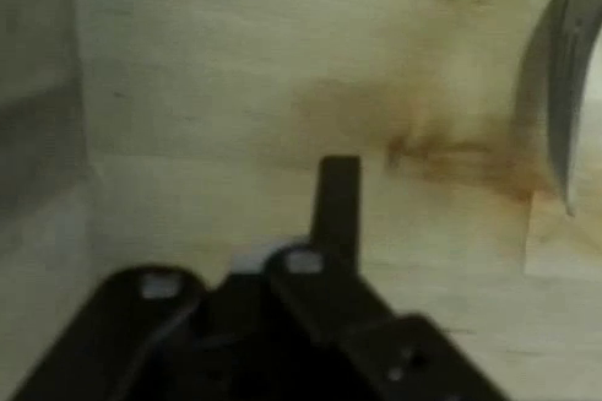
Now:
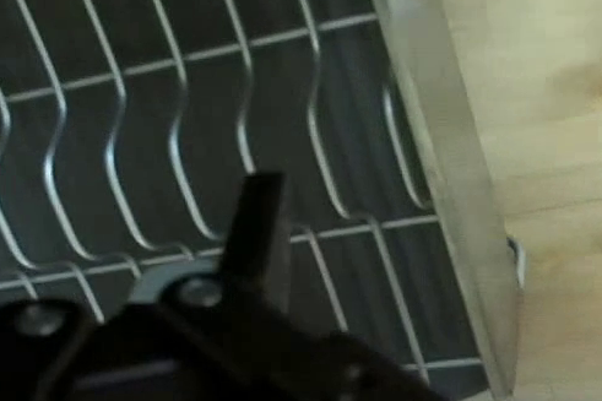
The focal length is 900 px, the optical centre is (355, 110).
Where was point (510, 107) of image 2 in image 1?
[215, 124]
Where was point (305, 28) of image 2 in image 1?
out of view
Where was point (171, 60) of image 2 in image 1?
out of view
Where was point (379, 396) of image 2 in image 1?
on the gripper
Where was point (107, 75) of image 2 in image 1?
out of view
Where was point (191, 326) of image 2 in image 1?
on the gripper
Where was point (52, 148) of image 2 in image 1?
out of view
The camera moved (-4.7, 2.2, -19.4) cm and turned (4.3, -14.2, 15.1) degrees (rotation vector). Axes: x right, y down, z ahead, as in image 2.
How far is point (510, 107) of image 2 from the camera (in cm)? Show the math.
Same point in image 1: (215, 124)
Lens distortion: small
With the camera's turn undone = (215, 124) rotated by (-4.3, 14.2, -15.1) degrees = (454, 198)
Disparity in y = 198 - 107 = 91 px
Pixels from centre = 198 - 110 = 88 px
Depth = (focal length * move down - pixels from centre * move ahead) / disparity = (900 * 2.2 - 88 * (-19.4)) / 91 = (1980 - (-1707.2)) / 91 = 3687.2 / 91 = 40.5 cm
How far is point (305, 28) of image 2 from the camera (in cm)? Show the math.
Same point in image 1: out of view, so can't triangulate
Depth by eye ≈ 35.7 cm
